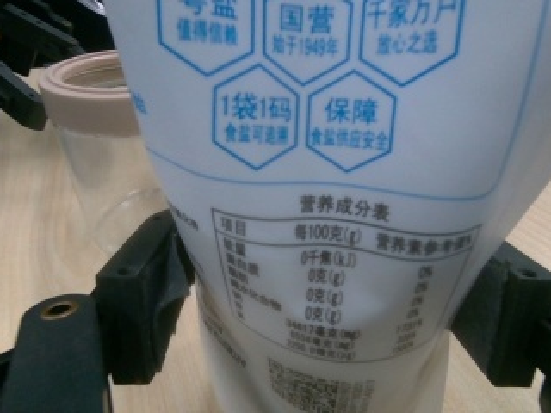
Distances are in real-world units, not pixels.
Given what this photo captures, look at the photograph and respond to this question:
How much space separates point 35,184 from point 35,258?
84mm

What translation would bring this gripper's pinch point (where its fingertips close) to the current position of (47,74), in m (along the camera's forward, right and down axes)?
(0.058, -0.113, -0.067)

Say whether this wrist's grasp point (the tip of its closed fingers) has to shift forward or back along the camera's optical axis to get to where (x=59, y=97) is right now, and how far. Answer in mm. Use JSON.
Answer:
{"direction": "forward", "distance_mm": 37}

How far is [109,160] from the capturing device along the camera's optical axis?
0.166 m

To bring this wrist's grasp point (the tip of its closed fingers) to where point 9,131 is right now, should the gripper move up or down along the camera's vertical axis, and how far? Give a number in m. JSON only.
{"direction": "up", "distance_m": 0.073}

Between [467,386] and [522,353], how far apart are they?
0.322 ft

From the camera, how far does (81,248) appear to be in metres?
0.209

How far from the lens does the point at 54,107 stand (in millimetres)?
154

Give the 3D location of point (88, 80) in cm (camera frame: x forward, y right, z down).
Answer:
(18.9, -9.6, -6.5)

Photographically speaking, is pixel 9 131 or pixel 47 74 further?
pixel 9 131

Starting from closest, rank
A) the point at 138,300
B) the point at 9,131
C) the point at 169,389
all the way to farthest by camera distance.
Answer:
the point at 138,300 < the point at 169,389 < the point at 9,131

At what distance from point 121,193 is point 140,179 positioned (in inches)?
0.52

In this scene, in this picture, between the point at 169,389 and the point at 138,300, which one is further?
the point at 169,389

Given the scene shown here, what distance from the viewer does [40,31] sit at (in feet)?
0.884

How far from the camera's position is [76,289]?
0.604 ft

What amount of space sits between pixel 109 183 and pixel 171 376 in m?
0.091

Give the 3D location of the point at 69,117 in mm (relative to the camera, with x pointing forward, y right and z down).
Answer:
(153, -85, -37)

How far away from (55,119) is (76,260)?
0.264ft

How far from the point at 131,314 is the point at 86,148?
122 mm

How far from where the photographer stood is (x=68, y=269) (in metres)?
0.196

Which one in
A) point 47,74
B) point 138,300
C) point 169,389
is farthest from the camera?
point 47,74

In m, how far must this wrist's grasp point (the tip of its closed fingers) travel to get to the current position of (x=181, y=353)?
0.086

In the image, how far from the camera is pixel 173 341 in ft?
0.532

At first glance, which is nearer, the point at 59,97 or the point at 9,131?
the point at 59,97

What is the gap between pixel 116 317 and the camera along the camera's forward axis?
65 mm

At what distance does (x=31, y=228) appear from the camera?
22.4 cm

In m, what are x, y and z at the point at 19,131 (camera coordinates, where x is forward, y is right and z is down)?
(0.329, -0.228, -0.067)
